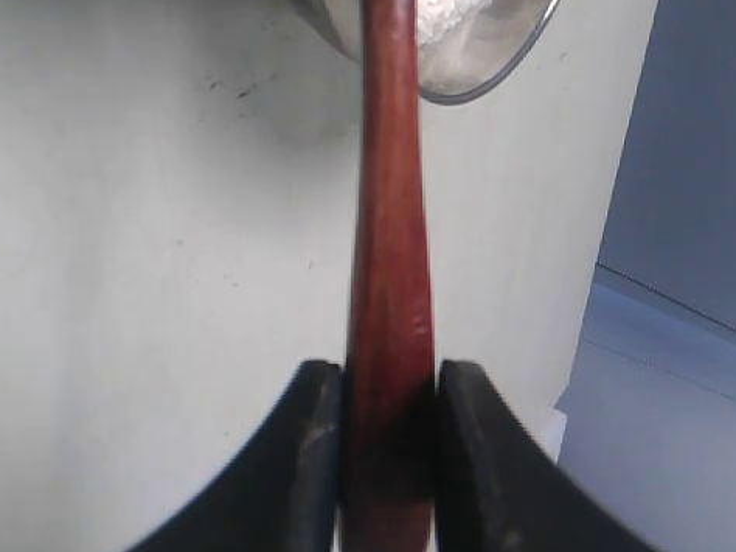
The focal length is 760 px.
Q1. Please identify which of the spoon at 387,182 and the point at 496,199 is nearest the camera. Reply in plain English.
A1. The spoon at 387,182 is closer.

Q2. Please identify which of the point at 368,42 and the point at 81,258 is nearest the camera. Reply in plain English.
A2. The point at 368,42 is closer.

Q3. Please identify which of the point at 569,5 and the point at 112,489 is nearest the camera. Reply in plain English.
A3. The point at 112,489 is closer.

